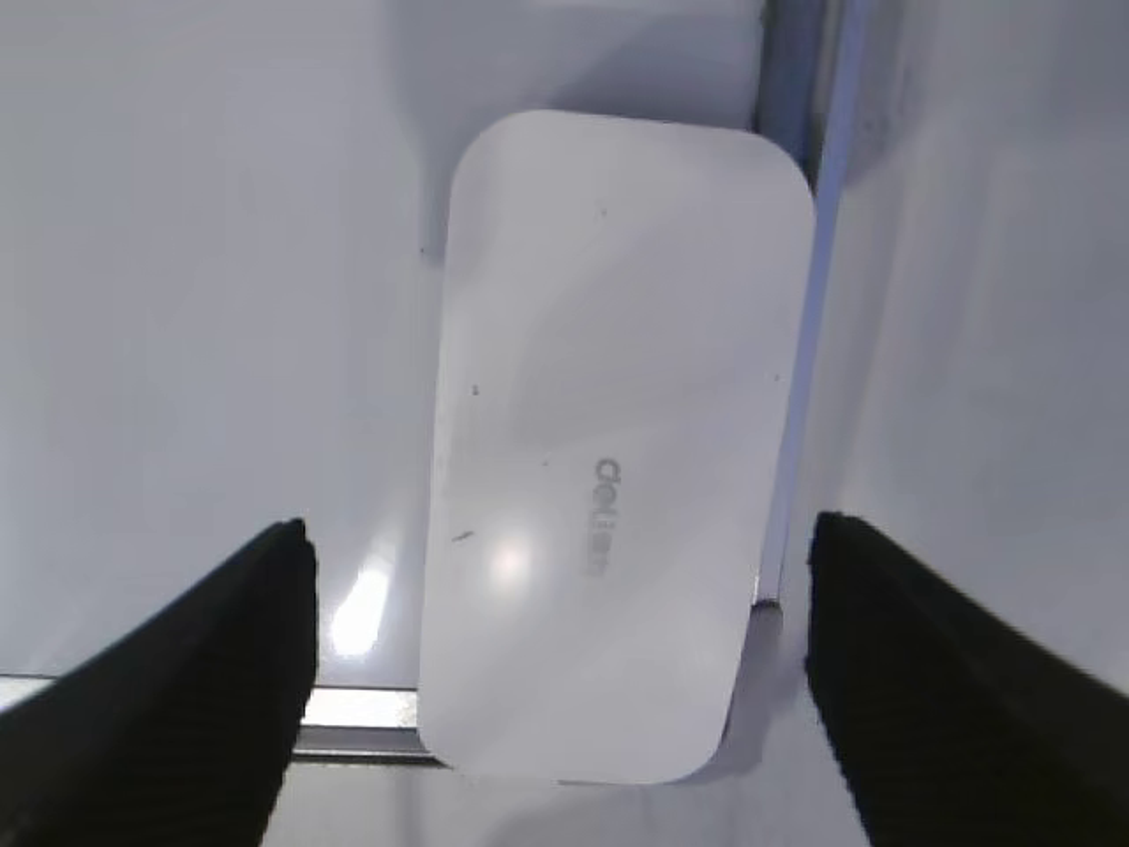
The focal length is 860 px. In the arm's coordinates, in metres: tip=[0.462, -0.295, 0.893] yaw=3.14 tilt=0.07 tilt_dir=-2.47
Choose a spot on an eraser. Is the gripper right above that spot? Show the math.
Eraser: at (607, 442)
Going straight down, the gripper lands at: (545, 453)
Gap right in the image ~ 0.012 m
Gap up in the image ~ 0.002 m
Image right, in the arm's axes = (cos(yaw), sin(yaw)) = (cos(3.14), sin(3.14)) = (-1.000, 0.002)
Image up, in the arm's axes = (-sin(yaw), cos(yaw)) = (-0.002, -1.000)
Move = gap right * image right + gap up * image up = 0.012 * (-1.000, 0.002) + 0.002 * (-0.002, -1.000) = (-0.012, -0.002) m
Goal = tip + move = (0.462, -0.295) + (-0.012, -0.002) = (0.450, -0.297) m
Length of the move = sqrt((-0.012)**2 + (-0.002)**2) = 0.012 m
Lined up (within 0.02 m)? 0.012 < 0.02, so yes
